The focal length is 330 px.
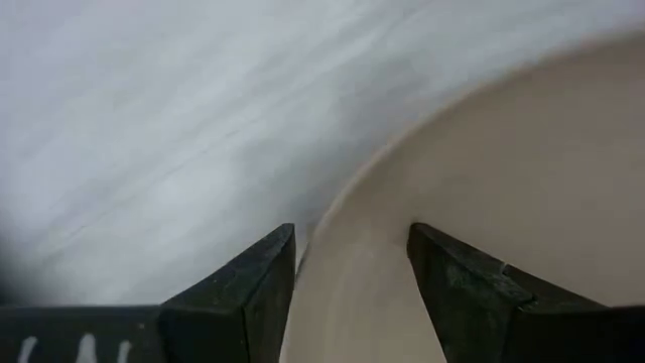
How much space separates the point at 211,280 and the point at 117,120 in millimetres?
77

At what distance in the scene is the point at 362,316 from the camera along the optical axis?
0.376ft

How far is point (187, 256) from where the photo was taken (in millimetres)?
121

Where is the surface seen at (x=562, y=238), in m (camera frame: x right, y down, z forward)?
(0.074, 0.017, 0.101)

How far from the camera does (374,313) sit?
11.4 centimetres

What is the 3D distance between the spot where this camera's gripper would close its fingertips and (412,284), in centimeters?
2.4

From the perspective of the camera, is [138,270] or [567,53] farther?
[138,270]

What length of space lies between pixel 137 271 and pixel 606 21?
172 mm

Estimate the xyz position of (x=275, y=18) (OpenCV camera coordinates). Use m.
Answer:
(-0.015, -0.050, 0.098)

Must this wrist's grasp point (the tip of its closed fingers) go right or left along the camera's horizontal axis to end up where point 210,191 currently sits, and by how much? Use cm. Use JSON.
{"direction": "left", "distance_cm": 5.0}

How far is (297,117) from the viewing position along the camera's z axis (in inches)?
4.10

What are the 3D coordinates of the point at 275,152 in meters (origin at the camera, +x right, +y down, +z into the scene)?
(-0.016, -0.010, 0.108)

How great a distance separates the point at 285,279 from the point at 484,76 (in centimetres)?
8.1

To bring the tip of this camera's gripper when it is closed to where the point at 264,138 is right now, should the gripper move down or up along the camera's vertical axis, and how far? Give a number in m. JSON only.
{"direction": "up", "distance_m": 0.034}

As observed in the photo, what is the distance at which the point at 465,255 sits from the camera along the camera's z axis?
0.253ft

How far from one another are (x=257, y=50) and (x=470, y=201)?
8.0 cm

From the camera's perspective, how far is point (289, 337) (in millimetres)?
114

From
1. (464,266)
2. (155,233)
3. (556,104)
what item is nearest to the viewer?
(464,266)

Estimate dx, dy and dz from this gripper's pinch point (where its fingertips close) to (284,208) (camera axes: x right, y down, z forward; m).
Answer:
(-0.024, -0.011, 0.002)

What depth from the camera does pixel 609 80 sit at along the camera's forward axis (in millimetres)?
90

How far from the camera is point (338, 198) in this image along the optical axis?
0.342 feet

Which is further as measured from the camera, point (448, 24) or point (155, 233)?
point (155, 233)

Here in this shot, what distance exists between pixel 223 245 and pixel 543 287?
0.317ft

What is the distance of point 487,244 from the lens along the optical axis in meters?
0.10

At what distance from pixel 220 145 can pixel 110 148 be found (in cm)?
4.1

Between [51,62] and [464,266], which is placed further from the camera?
[51,62]

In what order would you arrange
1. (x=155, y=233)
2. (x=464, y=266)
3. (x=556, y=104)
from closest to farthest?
1. (x=464, y=266)
2. (x=556, y=104)
3. (x=155, y=233)
